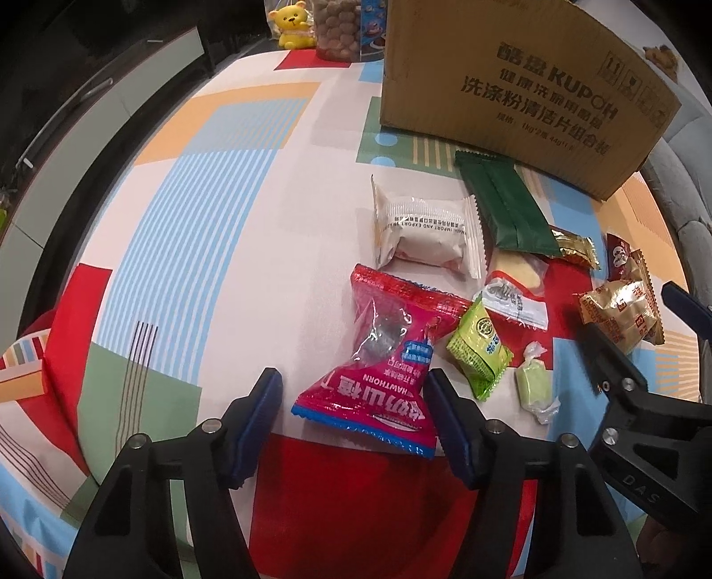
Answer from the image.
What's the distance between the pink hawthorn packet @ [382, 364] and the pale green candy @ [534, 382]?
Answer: 8.6 centimeters
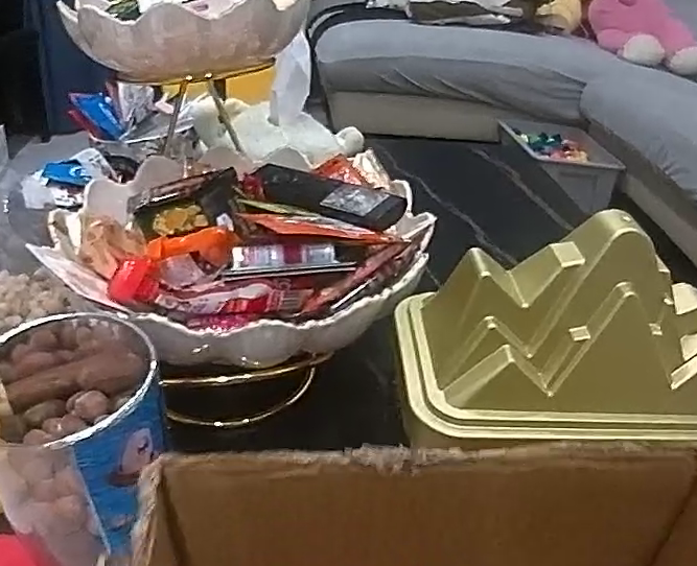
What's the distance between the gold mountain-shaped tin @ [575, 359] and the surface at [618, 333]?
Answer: 2.7 centimeters
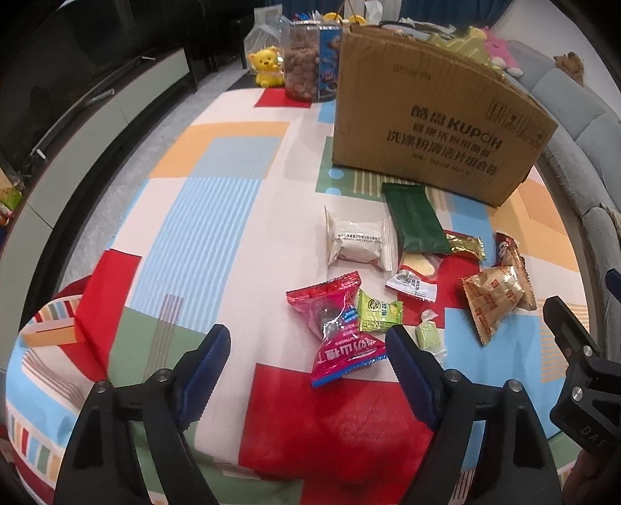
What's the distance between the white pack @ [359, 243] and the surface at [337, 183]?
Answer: 9.3 centimeters
